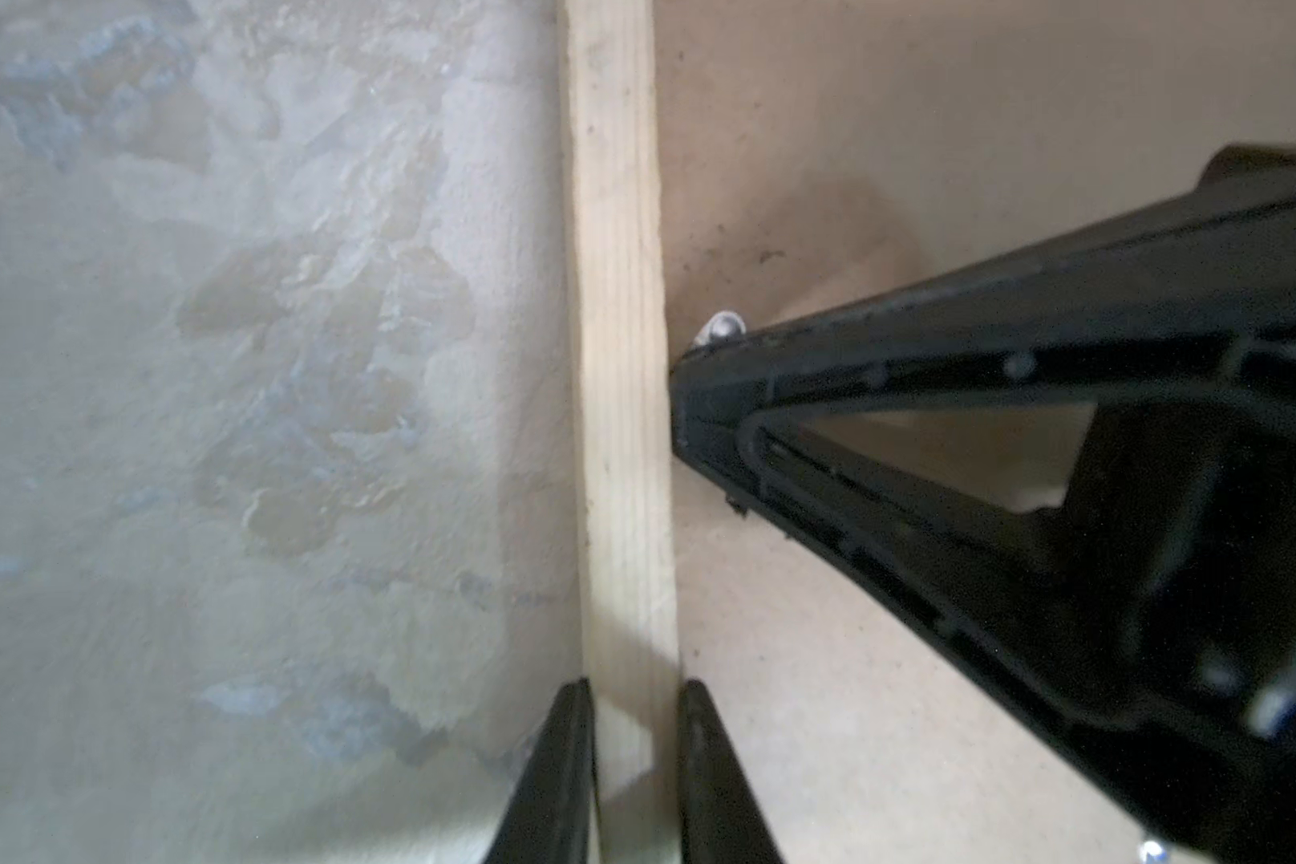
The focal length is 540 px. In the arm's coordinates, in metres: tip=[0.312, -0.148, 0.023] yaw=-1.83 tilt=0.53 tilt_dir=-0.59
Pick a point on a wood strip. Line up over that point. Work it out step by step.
Wood strip: pixel (650, 848)
Spot straight below the gripper: (617, 684)
Gap right in the picture ~ -0.004 m
Gap up in the picture ~ 0.002 m
Picture right, in the arm's axes = (cos(yaw), sin(yaw)) = (cos(-1.83), sin(-1.83)) = (-0.256, -0.967)
Picture up, in the arm's axes = (-sin(yaw), cos(yaw)) = (0.967, -0.256)
Move = gap right * picture right + gap up * picture up = -0.004 * (-0.256, -0.967) + 0.002 * (0.967, -0.256) = (0.003, 0.003) m
Target = tip + move = (0.312, -0.148) + (0.003, 0.003) = (0.315, -0.145) m
Distance to move = sqrt(0.003**2 + 0.003**2) = 0.004 m
Lined up to begin with (within 0.02 m)? 0.004 < 0.02, so yes
